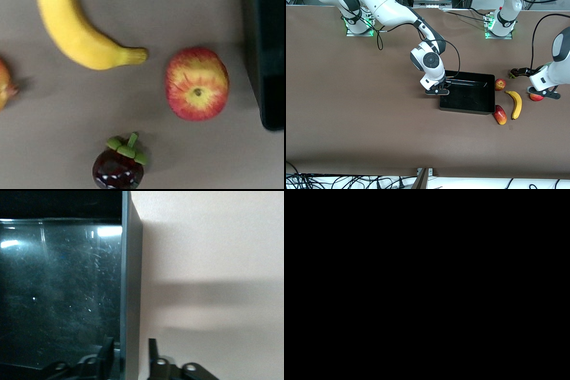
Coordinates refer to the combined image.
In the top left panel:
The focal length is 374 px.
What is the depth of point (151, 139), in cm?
47.3
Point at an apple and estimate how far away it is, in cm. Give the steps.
Location: (197, 84)
Opposite edges: (196, 47), (196, 121)
Size in the image = 121 - 47 = 74 px
Physical size ≈ 7.7 cm
Distance from the camera = focal length * physical size / size in the image = 374 * 7.7 / 74 = 38.9 cm
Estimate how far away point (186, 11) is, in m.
0.40
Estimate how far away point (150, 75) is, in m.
0.43
